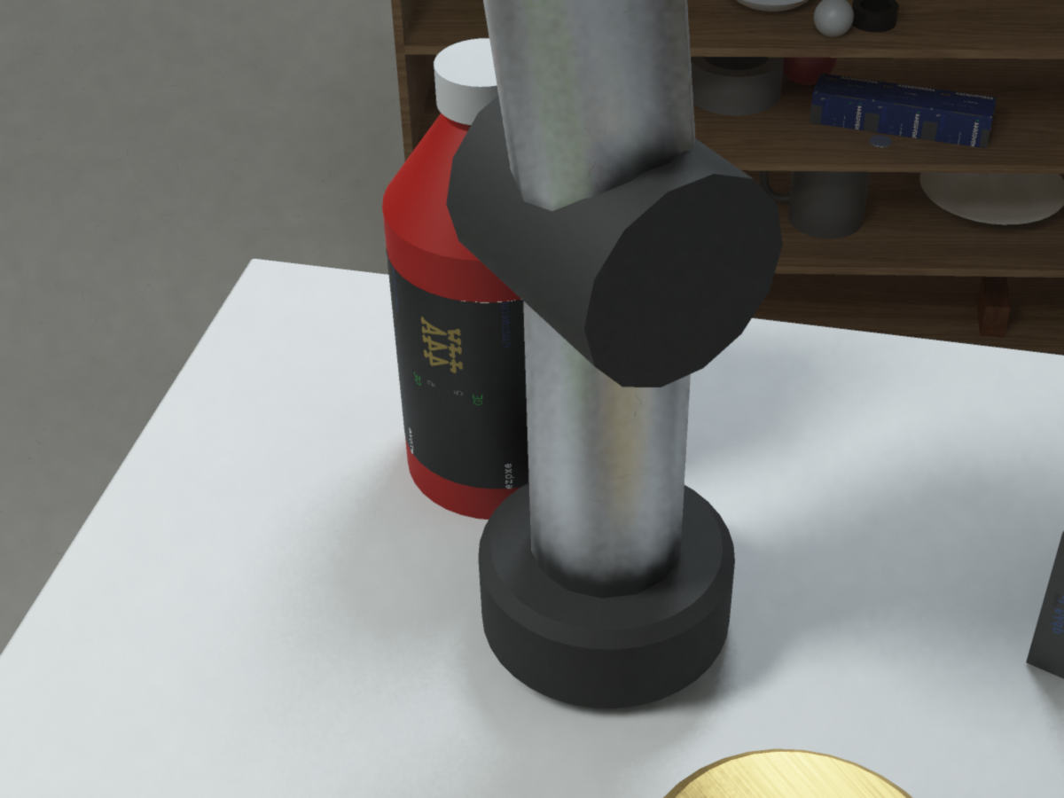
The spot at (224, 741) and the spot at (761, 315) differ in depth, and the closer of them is the spot at (224, 741).
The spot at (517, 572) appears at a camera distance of 471mm.
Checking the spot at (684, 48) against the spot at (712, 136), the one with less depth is the spot at (684, 48).
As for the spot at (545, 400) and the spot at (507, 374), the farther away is the spot at (507, 374).
